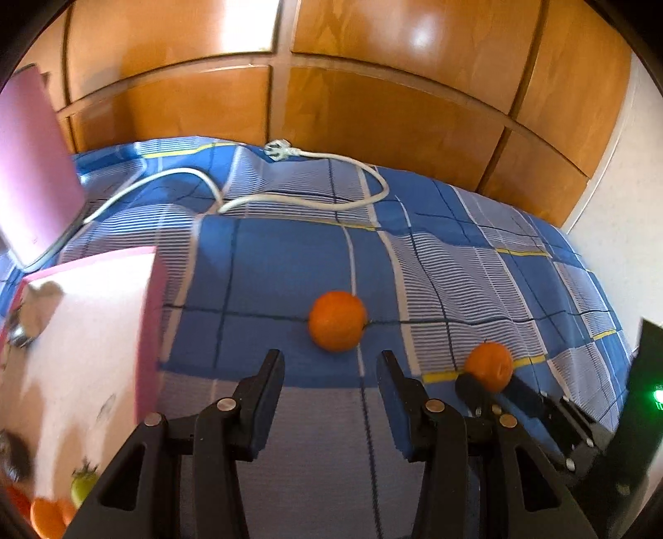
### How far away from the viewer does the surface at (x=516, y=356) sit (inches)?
7.2 inches

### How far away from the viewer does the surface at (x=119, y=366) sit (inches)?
4.7 inches

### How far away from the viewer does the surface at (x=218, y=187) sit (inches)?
10.5 inches

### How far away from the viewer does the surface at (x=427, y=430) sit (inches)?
2.6 inches

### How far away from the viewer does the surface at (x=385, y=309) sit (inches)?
7.6 inches

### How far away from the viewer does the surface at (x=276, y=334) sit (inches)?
6.6 inches

